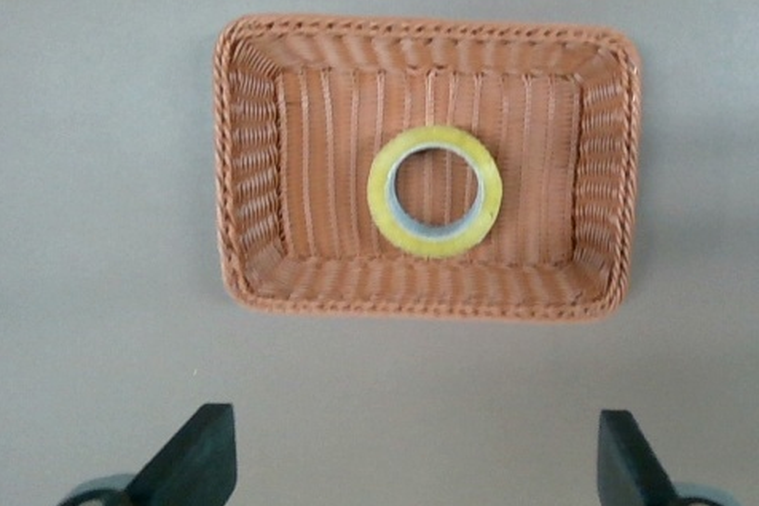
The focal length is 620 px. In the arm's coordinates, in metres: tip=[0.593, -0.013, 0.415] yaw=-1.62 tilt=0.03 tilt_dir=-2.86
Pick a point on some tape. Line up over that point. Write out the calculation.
Tape: at (429, 241)
Where the gripper would land: (442, 224)
Offset right in the picture ≈ -0.011 m
Offset up in the picture ≈ -0.012 m
Picture right, in the arm's axes = (cos(yaw), sin(yaw)) = (cos(-1.62), sin(-1.62)) = (-0.049, -0.999)
Picture up, in the arm's axes = (-sin(yaw), cos(yaw)) = (0.999, -0.049)
Move = offset right * picture right + offset up * picture up = -0.011 * (-0.049, -0.999) + (-0.012) * (0.999, -0.049) = (-0.011, 0.012) m
Goal = tip + move = (0.593, -0.013) + (-0.011, 0.012) = (0.582, -0.001) m
Distance to move = sqrt((-0.011)^2 + 0.012^2) = 0.016 m
Already lined up (within 0.02 m)? 0.016 < 0.02, so yes
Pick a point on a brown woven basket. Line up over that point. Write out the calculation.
Brown woven basket: at (316, 91)
Where the gripper would land: (442, 224)
Offset right in the picture ≈ -0.111 m
Offset up in the picture ≈ 0.123 m
Picture right, in the arm's axes = (cos(yaw), sin(yaw)) = (cos(-1.62), sin(-1.62)) = (-0.049, -0.999)
Picture up, in the arm's axes = (-sin(yaw), cos(yaw)) = (0.999, -0.049)
Move = offset right * picture right + offset up * picture up = -0.111 * (-0.049, -0.999) + 0.123 * (0.999, -0.049) = (0.128, 0.105) m
Goal = tip + move = (0.593, -0.013) + (0.128, 0.105) = (0.721, 0.092) m
Distance to move = sqrt(0.128^2 + 0.105^2) = 0.166 m
Already lined up (within 0.02 m)? 0.166 >= 0.02, so no
